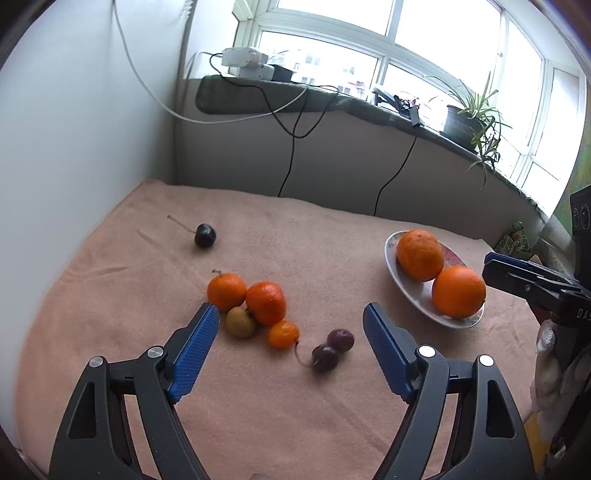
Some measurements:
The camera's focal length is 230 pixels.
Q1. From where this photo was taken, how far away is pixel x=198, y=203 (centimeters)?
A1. Roughly 32.4cm.

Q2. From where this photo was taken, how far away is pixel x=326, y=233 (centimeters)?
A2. Roughly 32.8cm.

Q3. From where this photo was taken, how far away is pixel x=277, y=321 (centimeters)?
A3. Roughly 19.1cm.

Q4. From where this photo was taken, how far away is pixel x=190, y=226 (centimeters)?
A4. Roughly 28.2cm.

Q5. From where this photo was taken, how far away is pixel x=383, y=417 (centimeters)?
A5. Roughly 14.0cm.

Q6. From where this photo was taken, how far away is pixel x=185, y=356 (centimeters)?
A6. Roughly 7.4cm.

